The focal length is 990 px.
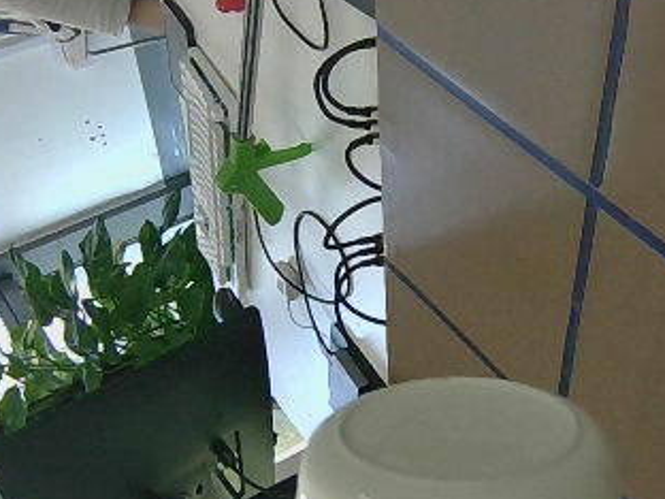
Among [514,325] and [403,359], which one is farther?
[403,359]

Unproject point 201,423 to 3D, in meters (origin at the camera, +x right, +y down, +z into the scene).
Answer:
(-0.149, 0.199, 1.158)

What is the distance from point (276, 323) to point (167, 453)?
40.0 centimetres

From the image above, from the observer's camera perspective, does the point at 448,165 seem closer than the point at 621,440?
No

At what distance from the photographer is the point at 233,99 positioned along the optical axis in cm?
129.6

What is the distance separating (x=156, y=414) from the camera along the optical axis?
1100mm

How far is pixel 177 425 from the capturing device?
113.4 cm

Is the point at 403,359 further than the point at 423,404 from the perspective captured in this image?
Yes

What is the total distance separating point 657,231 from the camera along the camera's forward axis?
1.817 ft

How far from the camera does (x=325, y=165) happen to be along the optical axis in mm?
1125

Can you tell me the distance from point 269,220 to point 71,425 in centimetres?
32.2

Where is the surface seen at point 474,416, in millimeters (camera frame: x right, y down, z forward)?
(25, 30, 176)

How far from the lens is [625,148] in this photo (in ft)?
1.799

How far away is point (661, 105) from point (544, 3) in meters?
0.097

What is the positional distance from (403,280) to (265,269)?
0.611 m

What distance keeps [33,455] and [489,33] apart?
66.6cm

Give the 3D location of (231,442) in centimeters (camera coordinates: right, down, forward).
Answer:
(-12.1, 23.3, 121.6)

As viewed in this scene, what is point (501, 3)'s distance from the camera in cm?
59.4

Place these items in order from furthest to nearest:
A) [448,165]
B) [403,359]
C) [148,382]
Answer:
[148,382]
[403,359]
[448,165]

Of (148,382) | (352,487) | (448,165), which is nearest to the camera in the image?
(352,487)

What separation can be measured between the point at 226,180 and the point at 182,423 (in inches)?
11.01

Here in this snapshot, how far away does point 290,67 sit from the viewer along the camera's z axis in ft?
3.591

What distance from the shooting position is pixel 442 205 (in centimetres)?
76.9
